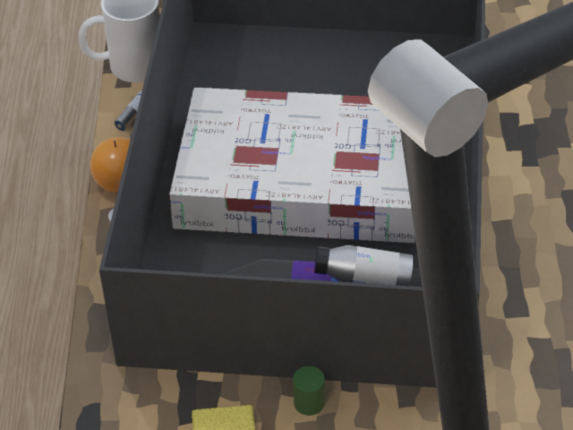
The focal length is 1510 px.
Roughly how long would you say the cylinder is? Use a full sentence.

The actual length of the cylinder is close to 5 centimeters.

Would the cylinder make it through a 7 centimeters-wide passage? Yes or no?

Yes.

